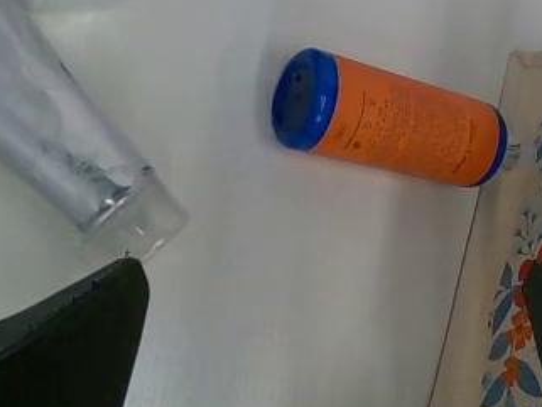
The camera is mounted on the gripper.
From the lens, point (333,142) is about 0.344 m away.
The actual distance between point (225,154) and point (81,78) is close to 0.081 m.
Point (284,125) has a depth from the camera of 0.356 m.
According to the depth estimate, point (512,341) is 0.379 m from the camera.
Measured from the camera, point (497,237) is 0.434 m away.
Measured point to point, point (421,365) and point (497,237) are 0.103 m apart.
